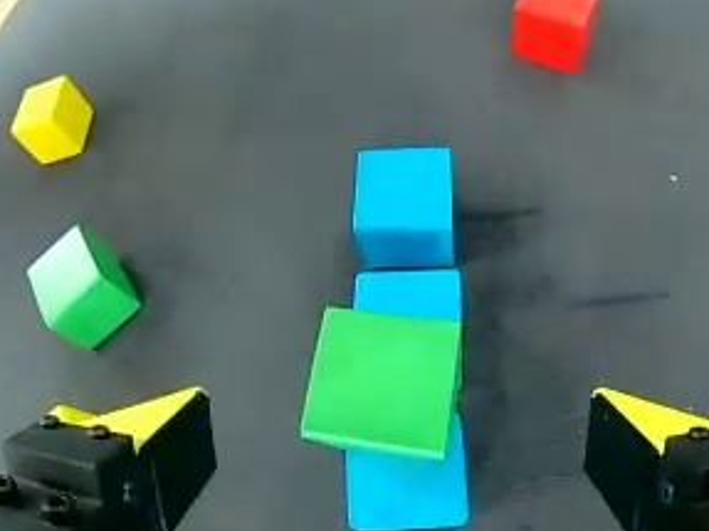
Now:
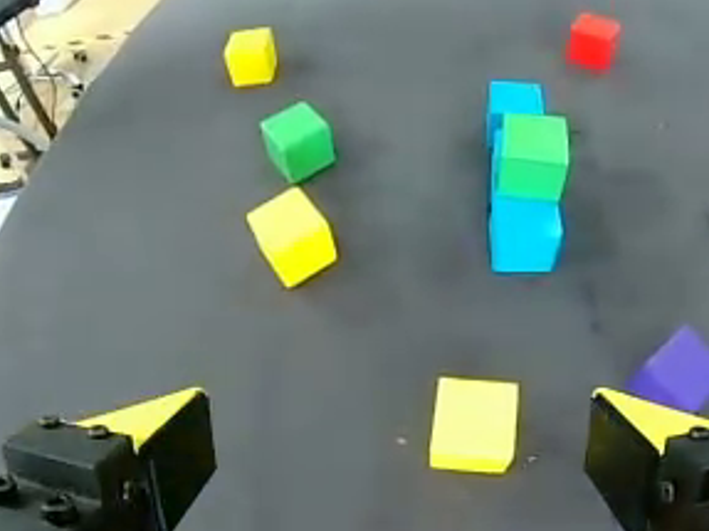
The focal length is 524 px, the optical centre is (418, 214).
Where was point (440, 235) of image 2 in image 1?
[294, 454]
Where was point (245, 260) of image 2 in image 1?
hidden
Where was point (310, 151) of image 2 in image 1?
[95, 313]
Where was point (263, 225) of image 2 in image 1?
hidden
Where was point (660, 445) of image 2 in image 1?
on the gripper
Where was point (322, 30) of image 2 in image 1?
[156, 48]
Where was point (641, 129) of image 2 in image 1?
[644, 184]
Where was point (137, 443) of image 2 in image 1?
on the gripper
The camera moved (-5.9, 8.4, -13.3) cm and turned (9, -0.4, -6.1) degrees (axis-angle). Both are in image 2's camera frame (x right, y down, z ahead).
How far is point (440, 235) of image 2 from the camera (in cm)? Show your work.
In image 1: (294, 454)
Lens distortion: too large to triangulate
Depth by eye ≈ 27.1 cm
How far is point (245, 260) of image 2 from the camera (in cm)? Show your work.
In image 1: hidden, so can't triangulate
Depth by eye ≈ 26.4 cm
